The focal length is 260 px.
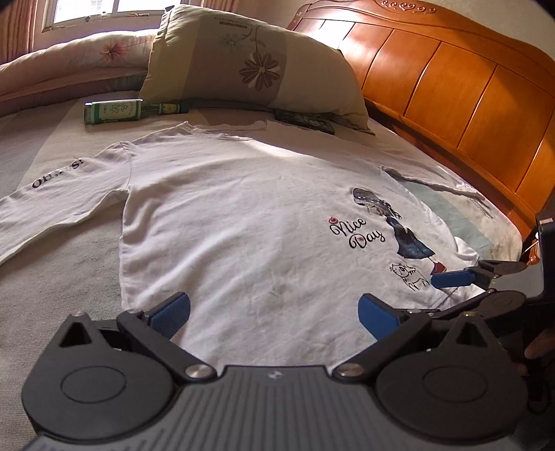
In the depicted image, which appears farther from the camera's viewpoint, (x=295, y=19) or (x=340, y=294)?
(x=295, y=19)

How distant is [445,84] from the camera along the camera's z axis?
0.667 metres

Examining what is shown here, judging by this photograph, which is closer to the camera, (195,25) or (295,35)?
(195,25)

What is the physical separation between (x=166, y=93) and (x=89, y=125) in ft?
0.641

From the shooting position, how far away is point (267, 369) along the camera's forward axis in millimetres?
63

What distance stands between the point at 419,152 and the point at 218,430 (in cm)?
89.9

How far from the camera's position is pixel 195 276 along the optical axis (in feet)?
0.681

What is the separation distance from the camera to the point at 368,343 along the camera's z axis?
0.194 meters

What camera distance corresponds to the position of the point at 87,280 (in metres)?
0.175

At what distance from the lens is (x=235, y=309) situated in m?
0.193

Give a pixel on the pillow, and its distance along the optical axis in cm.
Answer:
(250,66), 53.9 cm

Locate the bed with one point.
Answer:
(51, 263)

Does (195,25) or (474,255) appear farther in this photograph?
(195,25)

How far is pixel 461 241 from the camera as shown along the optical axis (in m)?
0.351

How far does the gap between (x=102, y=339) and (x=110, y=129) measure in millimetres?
485

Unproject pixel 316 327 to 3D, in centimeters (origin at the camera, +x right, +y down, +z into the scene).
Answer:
(3.3, 7.6, 19.7)

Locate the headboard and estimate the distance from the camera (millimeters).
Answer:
(451, 86), 651 millimeters

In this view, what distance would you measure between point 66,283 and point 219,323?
14.1cm

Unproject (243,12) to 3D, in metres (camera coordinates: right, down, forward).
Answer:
(-0.289, -2.067, 1.739)

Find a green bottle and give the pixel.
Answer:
[118,111]

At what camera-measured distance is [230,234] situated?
254mm
